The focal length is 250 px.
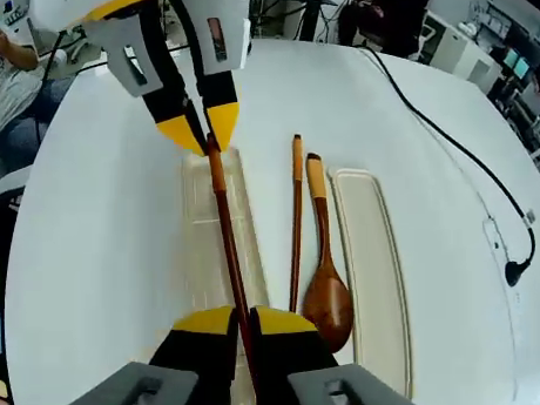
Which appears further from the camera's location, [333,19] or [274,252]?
[333,19]

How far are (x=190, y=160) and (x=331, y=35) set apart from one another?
1901mm

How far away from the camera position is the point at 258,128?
0.268 metres

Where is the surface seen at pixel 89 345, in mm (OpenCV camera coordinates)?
(-135, 114, 129)

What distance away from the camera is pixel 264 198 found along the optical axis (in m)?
0.221

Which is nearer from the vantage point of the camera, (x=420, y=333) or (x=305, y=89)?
(x=420, y=333)

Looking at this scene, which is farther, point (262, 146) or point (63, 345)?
point (262, 146)

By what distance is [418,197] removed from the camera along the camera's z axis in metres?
0.253

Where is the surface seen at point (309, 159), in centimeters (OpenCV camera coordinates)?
(4.0, -4.4, 24.7)

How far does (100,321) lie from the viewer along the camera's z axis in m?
0.142

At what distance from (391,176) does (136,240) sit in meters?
0.270

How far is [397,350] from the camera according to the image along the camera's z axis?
0.164m

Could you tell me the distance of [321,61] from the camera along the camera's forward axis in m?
0.384

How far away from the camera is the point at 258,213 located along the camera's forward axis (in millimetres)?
213

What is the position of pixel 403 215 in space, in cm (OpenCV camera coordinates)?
(14.2, 1.4, 23.6)

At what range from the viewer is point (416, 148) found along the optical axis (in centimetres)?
30.0

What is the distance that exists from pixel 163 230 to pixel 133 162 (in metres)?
0.086

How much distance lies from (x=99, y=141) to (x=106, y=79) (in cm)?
15.5

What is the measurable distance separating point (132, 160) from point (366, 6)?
2.054m

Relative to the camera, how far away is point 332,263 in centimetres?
19.4

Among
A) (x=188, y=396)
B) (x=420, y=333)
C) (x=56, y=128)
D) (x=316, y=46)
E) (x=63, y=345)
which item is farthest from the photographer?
(x=316, y=46)

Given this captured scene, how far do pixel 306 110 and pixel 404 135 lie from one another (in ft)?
0.489

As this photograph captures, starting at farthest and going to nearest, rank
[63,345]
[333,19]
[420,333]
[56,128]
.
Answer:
[333,19], [56,128], [420,333], [63,345]
